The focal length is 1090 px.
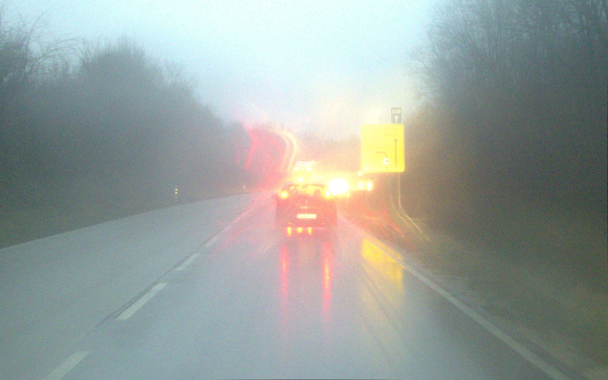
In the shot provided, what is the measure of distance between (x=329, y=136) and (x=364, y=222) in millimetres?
4923

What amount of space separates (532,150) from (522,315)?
2370cm

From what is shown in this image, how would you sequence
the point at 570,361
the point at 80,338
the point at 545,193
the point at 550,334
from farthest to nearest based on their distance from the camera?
the point at 545,193 → the point at 550,334 → the point at 80,338 → the point at 570,361

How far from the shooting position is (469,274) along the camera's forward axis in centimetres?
1757

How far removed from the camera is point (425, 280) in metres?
57.3

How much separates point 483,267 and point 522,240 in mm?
15629

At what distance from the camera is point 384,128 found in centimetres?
5754

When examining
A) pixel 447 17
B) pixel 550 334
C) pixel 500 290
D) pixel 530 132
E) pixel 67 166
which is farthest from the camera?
pixel 447 17

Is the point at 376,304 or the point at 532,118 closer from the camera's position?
the point at 532,118

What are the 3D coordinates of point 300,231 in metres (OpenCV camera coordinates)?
(-0.05, 1.15, 28.07)

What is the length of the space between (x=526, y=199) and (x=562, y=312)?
20.5 m

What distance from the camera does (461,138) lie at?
57.1m

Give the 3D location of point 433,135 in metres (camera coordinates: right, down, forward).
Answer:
(6.92, -2.68, 57.36)

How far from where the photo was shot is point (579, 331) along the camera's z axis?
37.7 feet

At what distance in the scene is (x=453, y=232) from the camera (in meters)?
57.5

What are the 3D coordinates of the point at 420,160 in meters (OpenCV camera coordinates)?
(6.24, -1.37, 57.46)

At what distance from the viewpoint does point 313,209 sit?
92.2 ft

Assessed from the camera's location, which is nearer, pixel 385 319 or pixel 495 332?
pixel 495 332

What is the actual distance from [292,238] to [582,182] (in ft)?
29.3

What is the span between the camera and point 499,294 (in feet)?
46.2

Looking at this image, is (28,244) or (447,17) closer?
(28,244)

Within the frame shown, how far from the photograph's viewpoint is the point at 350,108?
57.6 m

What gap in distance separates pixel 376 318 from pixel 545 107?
23102 mm
